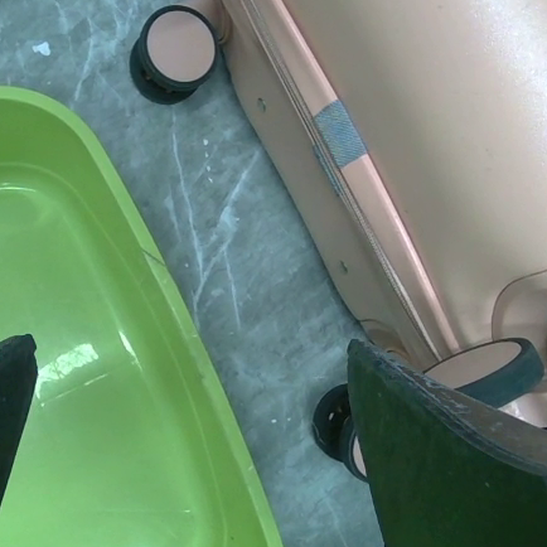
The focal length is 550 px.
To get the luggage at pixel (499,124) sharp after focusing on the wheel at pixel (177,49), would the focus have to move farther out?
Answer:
No.
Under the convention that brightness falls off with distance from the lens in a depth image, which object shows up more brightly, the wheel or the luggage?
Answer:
The luggage.
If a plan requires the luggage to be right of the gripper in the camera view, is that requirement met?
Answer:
Yes.
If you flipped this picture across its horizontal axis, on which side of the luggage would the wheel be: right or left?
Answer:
Left.
